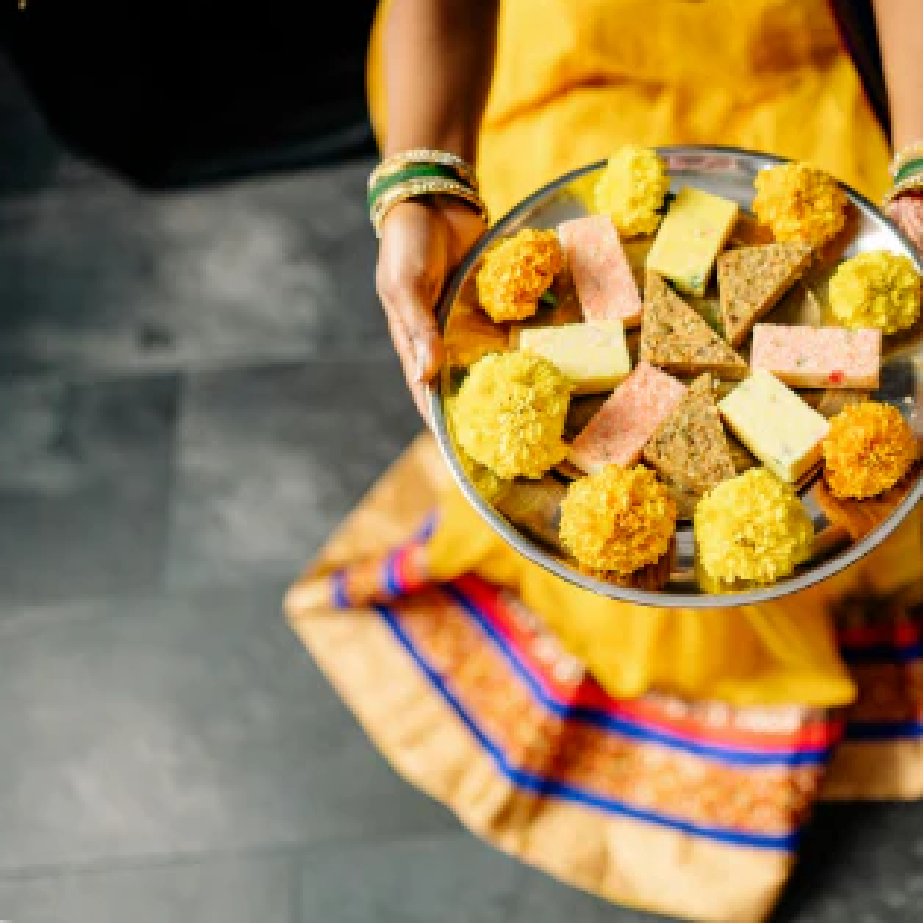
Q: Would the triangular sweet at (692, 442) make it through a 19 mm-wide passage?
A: No.
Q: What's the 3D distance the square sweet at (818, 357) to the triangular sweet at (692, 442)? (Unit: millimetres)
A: 83
